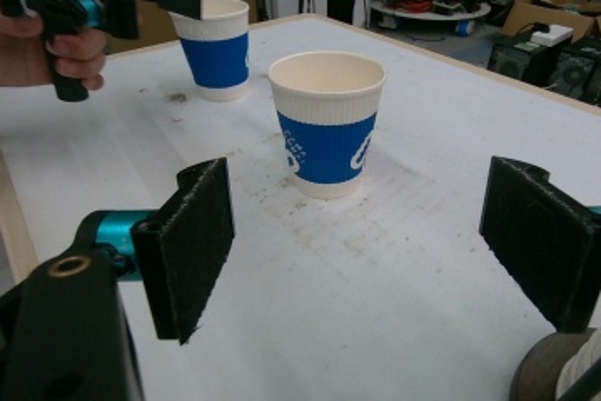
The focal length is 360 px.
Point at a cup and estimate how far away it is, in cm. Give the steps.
Pixel: (324, 82)
Endpoints: (327, 52), (327, 197)
Size in the image = 197 − 52 = 145 px
Physical size ≈ 11.0 cm
Depth = focal length × physical size / size in the image = 360 × 11.0 / 145 = 27.3 cm
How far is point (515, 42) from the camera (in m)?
1.510
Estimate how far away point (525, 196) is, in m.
0.086
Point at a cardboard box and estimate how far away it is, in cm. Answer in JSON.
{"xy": [598, 20], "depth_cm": 205.4}
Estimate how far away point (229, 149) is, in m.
0.336
